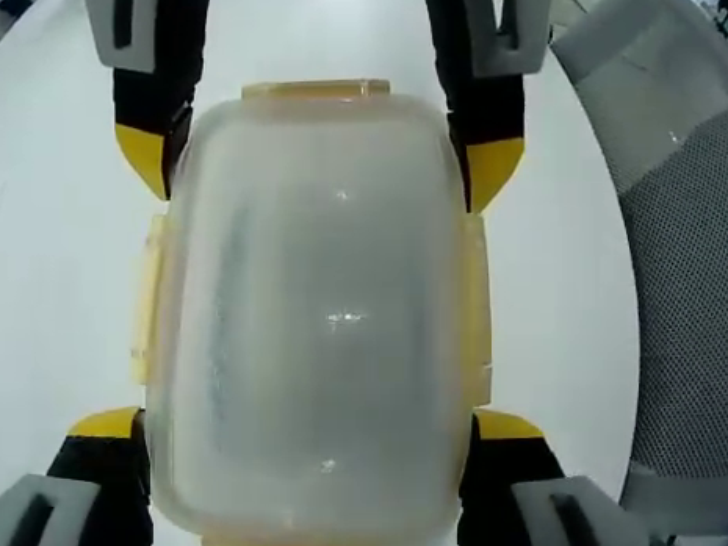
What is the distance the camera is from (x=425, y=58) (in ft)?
0.724

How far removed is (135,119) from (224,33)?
0.784 ft

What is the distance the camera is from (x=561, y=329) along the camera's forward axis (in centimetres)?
17.2

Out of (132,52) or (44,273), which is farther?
(44,273)

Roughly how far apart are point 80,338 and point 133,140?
0.545ft

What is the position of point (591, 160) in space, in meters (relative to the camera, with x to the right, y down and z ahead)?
(0.181, -0.083, 0.203)

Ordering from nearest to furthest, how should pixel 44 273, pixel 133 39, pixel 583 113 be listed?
pixel 133 39 < pixel 44 273 < pixel 583 113

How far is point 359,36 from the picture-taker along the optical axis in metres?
0.226

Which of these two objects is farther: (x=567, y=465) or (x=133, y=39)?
(x=567, y=465)

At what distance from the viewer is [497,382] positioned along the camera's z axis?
16.4 centimetres

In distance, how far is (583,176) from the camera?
19.8 cm

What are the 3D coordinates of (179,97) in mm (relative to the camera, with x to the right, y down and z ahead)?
(-54, -53, 78)

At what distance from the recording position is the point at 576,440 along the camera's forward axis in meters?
0.155

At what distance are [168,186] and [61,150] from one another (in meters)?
0.244

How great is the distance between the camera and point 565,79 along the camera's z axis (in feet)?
0.746

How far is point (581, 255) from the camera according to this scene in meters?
0.183

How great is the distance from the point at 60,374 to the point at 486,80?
28.9 cm

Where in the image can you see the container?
[312,335]
